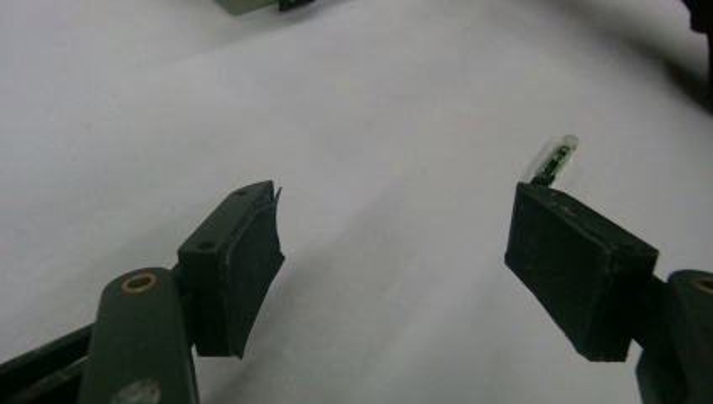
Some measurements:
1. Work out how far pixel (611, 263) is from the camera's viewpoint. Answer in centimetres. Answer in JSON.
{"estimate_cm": 6.8}
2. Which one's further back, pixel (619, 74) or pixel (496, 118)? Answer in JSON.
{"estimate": "pixel (619, 74)"}
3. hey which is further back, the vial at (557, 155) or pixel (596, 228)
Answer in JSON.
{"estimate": "vial at (557, 155)"}
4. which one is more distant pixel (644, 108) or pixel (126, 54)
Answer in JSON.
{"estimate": "pixel (644, 108)"}
